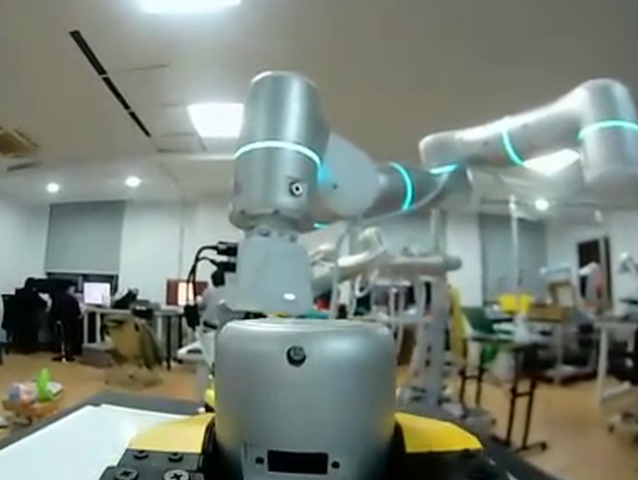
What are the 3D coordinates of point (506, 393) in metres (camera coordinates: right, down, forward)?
(1.821, 1.438, 2.821)

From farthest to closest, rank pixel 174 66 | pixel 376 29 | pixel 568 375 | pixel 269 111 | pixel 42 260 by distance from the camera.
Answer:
pixel 42 260
pixel 568 375
pixel 174 66
pixel 376 29
pixel 269 111

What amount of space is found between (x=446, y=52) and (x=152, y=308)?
14.216ft

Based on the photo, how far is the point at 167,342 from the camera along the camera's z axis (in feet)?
13.65

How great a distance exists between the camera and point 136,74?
227.4 centimetres

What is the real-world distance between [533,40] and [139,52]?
2.71 meters

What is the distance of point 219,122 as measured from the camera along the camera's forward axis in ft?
10.41

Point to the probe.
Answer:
(304, 390)

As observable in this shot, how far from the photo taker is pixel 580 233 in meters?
4.46

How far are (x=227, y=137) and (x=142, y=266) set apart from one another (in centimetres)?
240.0

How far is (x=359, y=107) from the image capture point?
3011mm

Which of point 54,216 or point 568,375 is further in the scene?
point 54,216

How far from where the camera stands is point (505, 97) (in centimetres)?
255.7

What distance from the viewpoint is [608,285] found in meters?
3.80

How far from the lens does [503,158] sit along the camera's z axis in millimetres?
612

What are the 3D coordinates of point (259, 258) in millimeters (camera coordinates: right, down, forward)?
(-60, 18, 353)

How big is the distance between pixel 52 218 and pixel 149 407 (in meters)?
5.72

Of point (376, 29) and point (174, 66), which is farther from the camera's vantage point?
point (174, 66)
